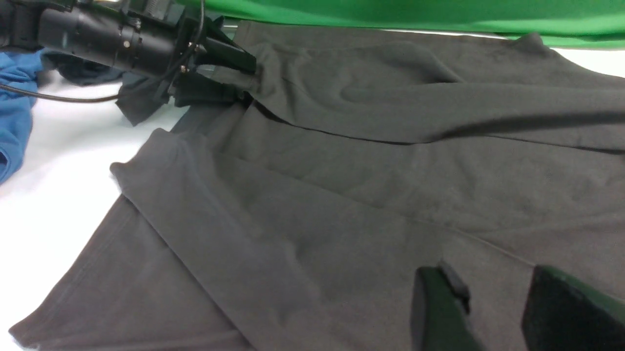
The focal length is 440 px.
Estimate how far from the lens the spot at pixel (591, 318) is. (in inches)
Around 3.6 in.
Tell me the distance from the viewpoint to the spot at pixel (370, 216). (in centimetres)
Its depth is about 41.9 cm.
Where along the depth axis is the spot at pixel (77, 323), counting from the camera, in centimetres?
The depth is 41.1 cm.
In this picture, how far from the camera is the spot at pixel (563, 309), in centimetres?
Somewhere near 10.0 cm.
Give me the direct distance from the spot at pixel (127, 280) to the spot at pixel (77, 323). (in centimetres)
5.6 cm or so.
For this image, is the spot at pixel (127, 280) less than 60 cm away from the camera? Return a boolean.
true
